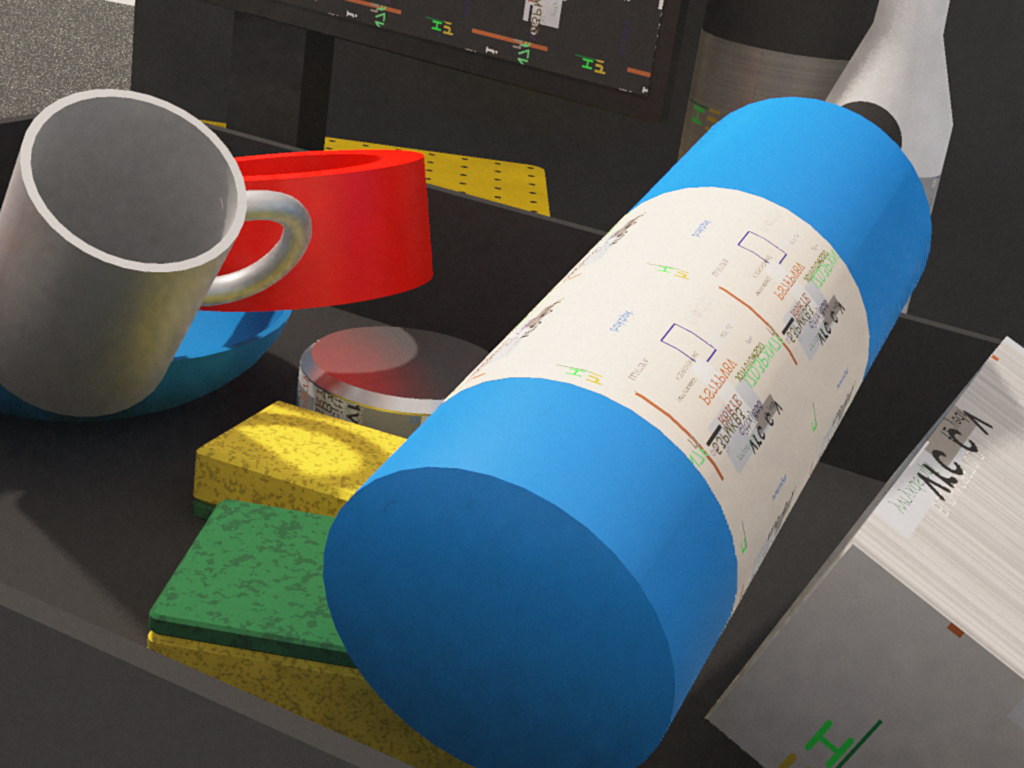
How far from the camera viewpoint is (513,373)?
356 mm

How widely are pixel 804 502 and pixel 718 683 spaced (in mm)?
155

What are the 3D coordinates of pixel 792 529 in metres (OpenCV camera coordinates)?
(0.109, 0.056, 0.591)

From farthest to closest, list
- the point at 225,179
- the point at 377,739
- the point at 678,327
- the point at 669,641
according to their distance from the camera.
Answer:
the point at 225,179 > the point at 377,739 > the point at 678,327 > the point at 669,641

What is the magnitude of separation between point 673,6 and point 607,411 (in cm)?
41.1

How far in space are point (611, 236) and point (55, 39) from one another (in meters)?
4.62

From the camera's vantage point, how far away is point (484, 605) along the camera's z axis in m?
0.34

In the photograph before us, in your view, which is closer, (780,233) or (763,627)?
(780,233)

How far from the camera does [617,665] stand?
32.8 centimetres

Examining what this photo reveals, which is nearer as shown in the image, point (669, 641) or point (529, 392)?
point (669, 641)

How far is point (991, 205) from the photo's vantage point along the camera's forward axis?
1104mm

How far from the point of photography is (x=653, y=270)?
0.39 m

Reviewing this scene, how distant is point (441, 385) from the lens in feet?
1.92

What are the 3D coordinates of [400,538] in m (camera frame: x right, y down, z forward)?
(-0.025, 0.034, 0.339)

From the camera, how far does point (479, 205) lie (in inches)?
27.60

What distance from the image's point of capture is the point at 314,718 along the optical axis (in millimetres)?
400

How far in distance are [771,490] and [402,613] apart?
94 millimetres
